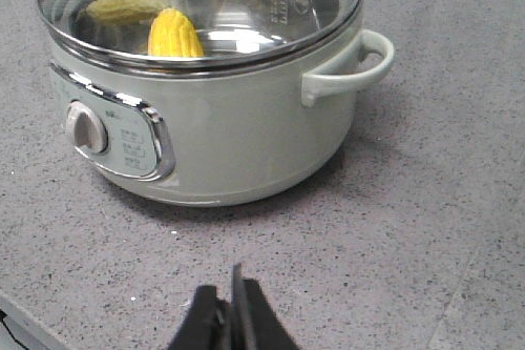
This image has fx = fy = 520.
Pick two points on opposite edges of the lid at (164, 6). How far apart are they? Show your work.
Real size ≈ 22.8 cm
Edge pixels: (39, 6), (358, 6)
Size in pixels = 358 - 39 = 319 px
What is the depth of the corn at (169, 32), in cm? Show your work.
Real size ≈ 3.9 cm
Edge pixels: (150, 32), (195, 32)
Size in pixels = 195 - 150 = 45 px
Depth = focal length · real size / size in pixels = 520 · 3.9 / 45 = 45.1 cm
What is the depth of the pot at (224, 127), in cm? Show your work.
Real size ≈ 22.7 cm
Edge pixels: (50, 73), (384, 73)
Size in pixels = 384 - 50 = 334 px
Depth = focal length · real size / size in pixels = 520 · 22.7 / 334 = 35.3 cm
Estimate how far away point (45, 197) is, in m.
0.439
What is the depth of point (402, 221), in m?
0.395
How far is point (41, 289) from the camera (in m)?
0.372
